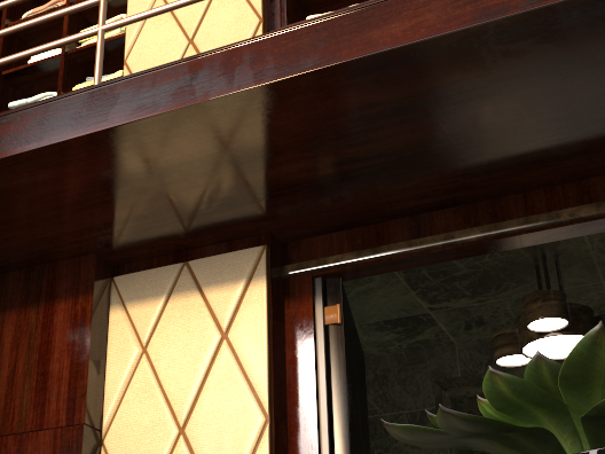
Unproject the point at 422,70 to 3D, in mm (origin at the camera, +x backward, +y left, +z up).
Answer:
(-2617, -303, 398)

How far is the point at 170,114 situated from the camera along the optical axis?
2748 millimetres

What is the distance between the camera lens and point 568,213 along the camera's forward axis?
3.10 meters

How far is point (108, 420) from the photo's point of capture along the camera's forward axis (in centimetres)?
329

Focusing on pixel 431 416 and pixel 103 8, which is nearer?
pixel 431 416

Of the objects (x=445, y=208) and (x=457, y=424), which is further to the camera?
(x=445, y=208)

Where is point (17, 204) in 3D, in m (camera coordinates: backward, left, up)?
(-3.17, 0.90, 0.07)

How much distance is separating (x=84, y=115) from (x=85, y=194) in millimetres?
343

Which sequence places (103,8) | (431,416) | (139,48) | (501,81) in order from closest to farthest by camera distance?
(431,416)
(501,81)
(103,8)
(139,48)

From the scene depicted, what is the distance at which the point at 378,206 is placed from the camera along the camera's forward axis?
326cm

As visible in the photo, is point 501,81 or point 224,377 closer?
point 501,81

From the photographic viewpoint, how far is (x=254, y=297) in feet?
10.7

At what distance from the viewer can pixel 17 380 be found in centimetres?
339

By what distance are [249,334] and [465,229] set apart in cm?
75

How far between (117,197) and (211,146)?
428 millimetres

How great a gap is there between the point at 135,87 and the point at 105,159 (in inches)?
9.9

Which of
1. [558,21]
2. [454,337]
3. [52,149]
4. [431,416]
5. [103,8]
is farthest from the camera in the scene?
[454,337]

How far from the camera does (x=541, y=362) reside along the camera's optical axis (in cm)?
58

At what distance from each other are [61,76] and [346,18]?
1.97 meters

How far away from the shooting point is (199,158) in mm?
2962

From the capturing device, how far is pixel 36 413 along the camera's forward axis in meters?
3.30

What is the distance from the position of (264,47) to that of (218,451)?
123cm

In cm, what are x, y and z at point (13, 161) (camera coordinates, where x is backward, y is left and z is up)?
(-294, 85, 19)
